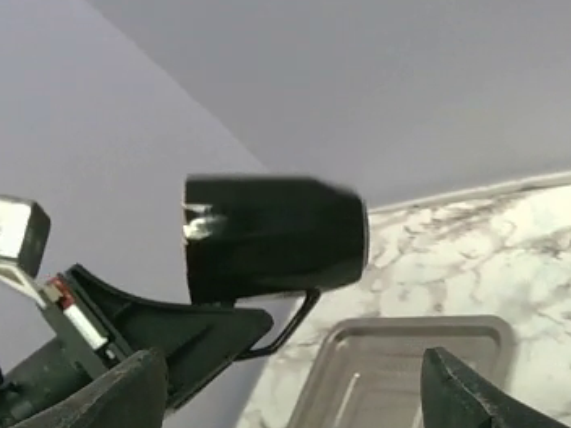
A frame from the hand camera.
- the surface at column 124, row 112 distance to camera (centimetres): 83.0
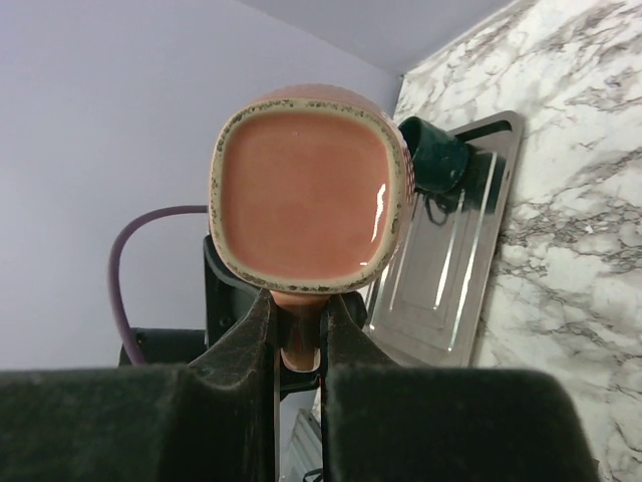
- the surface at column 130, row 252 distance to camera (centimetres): 69.1
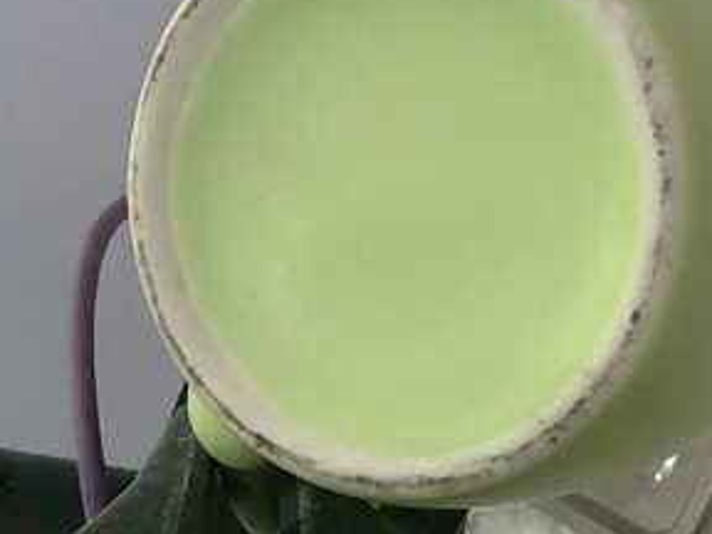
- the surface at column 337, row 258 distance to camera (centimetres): 8.7
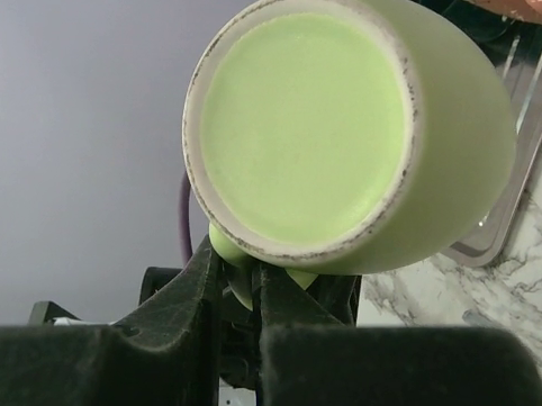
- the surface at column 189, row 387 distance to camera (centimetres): 6.6
